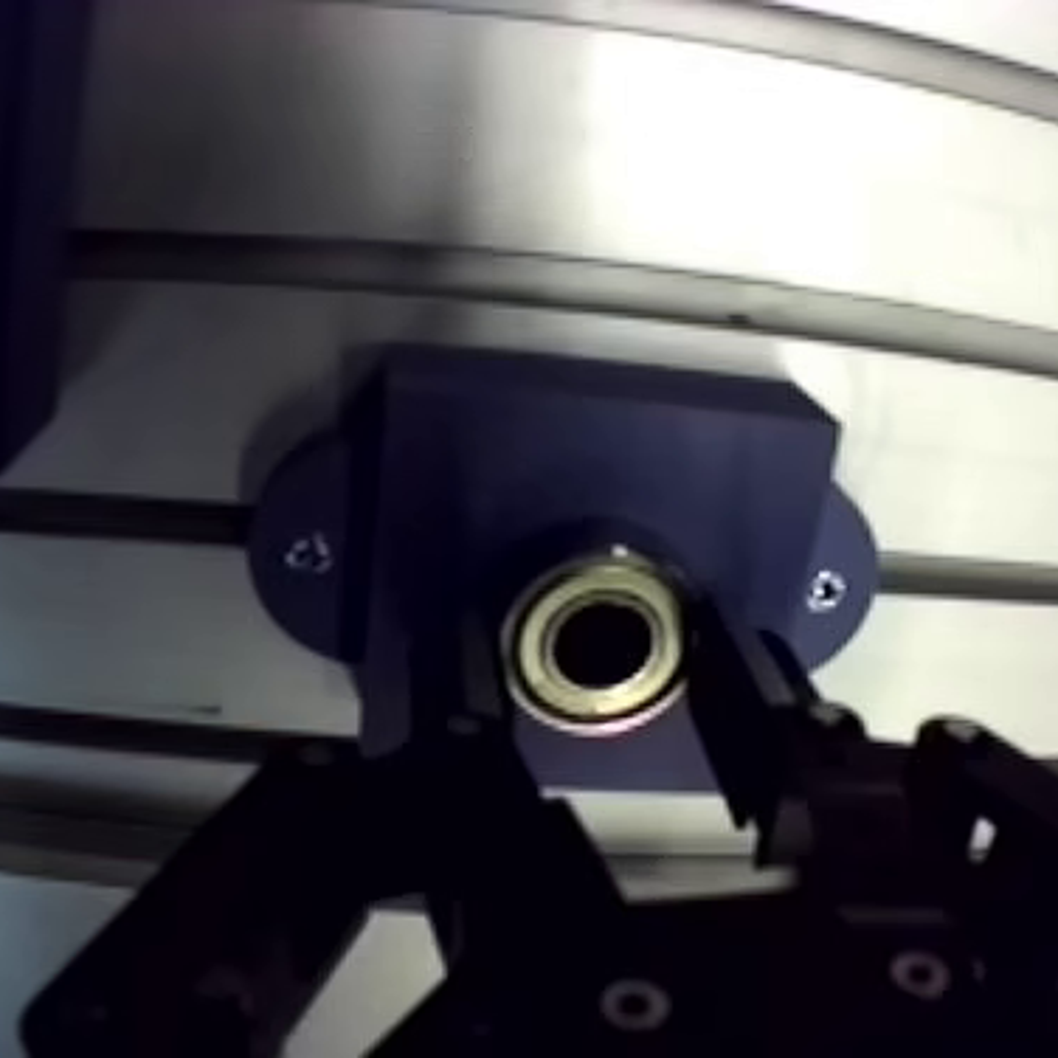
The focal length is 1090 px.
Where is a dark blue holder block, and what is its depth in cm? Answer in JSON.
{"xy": [510, 457], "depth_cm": 16.9}
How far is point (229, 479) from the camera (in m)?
0.196
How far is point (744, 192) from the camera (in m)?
0.174
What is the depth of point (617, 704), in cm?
17.8
